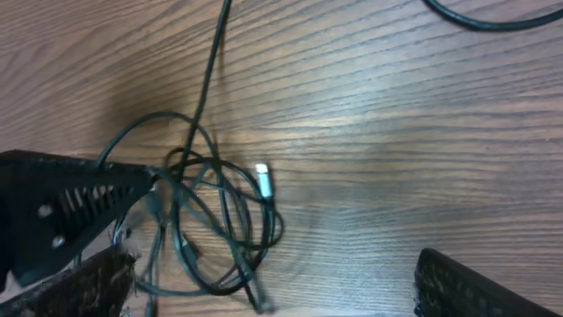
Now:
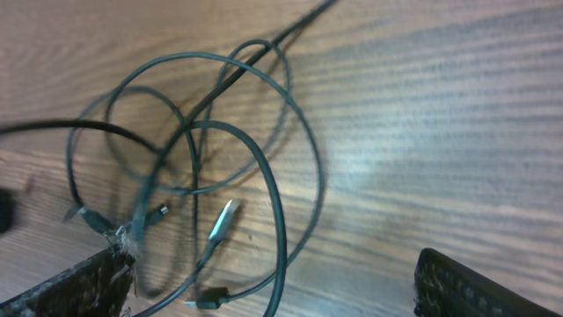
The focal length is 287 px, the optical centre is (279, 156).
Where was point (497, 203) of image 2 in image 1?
[368, 113]
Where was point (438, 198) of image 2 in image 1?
[327, 119]
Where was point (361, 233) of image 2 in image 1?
[279, 160]
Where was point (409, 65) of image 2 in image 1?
[287, 12]
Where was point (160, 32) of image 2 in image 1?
[81, 26]
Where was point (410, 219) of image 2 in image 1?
[311, 140]
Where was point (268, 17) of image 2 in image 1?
out of view
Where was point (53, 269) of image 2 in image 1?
hidden
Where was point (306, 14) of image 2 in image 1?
out of view
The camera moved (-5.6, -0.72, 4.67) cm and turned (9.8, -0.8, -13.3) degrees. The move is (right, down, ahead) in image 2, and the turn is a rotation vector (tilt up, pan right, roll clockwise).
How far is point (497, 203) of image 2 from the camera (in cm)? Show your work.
Same point in image 1: (368, 113)
Lens distortion: small
Without the rotation = (368, 113) rotated by (-9.8, 0.8, 13.3) degrees = (374, 184)
Parallax in x = 374 - 497 = -123 px
Pixels from centre = 374 - 279 = 95 px
Depth = (focal length * move right - pixels from centre * move ahead) / parallax = (287 * (-5.6) - 95 * 4.67) / (-123) = (-1607.2 - 443.65) / (-123) = -2050.85 / (-123) = 16.7 cm
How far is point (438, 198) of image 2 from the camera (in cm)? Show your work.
Same point in image 1: (327, 119)
Lens distortion: small
Without the rotation = (327, 119) rotated by (-9.8, 0.8, 13.3) degrees = (332, 180)
Parallax in x = 332 - 438 = -106 px
Pixels from centre = 332 - 279 = 53 px
Depth = (focal length * move right - pixels from centre * move ahead) / parallax = (287 * (-5.6) - 53 * 4.67) / (-106) = (-1607.2 - 247.51) / (-106) = -1854.71 / (-106) = 17.5 cm
